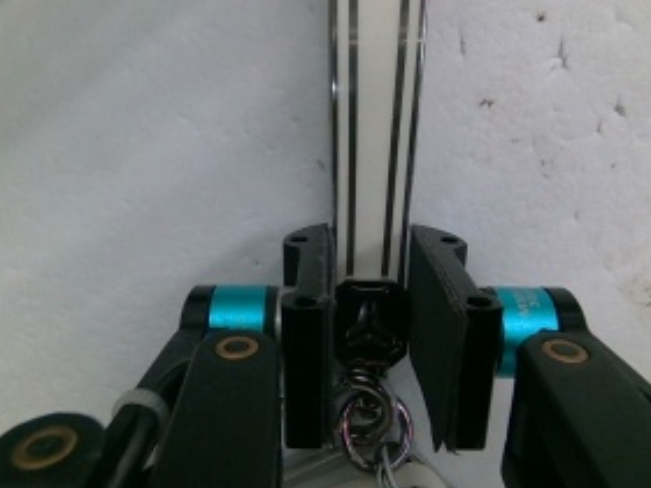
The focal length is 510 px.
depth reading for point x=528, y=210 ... 10.8 centimeters.
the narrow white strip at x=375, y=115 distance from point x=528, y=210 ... 4.2 centimeters.
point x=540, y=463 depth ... 6.7 centimeters.
